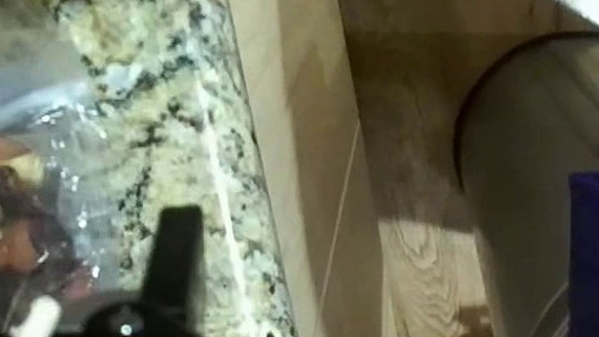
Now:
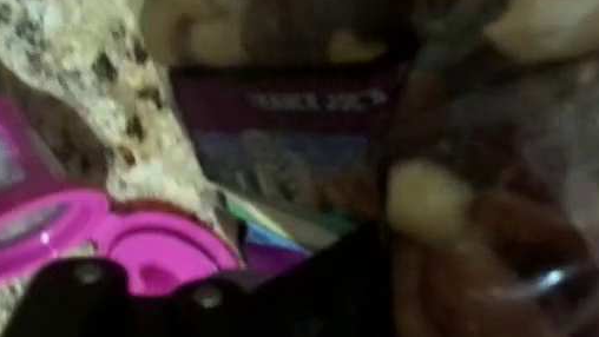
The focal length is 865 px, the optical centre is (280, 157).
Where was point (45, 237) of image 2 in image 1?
out of view
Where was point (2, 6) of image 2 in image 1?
out of view
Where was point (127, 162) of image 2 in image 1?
out of view
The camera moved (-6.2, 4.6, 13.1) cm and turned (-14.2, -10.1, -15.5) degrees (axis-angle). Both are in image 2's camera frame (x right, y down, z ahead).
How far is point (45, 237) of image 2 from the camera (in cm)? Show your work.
Same point in image 1: out of view, so can't triangulate
Depth ≈ 28.1 cm
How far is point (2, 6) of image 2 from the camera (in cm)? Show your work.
Same point in image 1: out of view, so can't triangulate
Depth ≈ 27.1 cm
